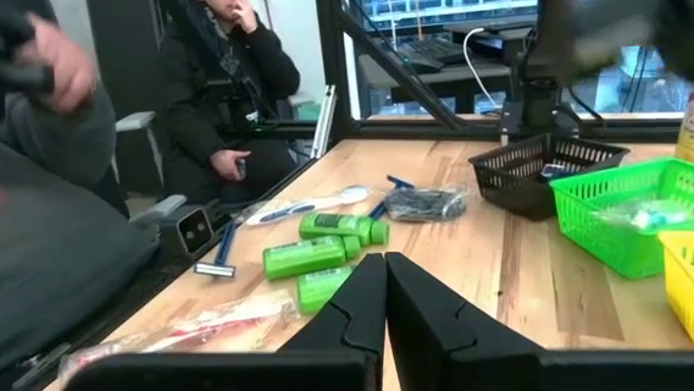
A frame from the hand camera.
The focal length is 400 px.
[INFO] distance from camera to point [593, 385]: 0.035 metres
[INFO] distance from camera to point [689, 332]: 0.279 metres
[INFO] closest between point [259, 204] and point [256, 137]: point [259, 204]
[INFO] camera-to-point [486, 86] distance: 1.030 metres
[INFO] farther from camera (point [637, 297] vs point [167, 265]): point [167, 265]
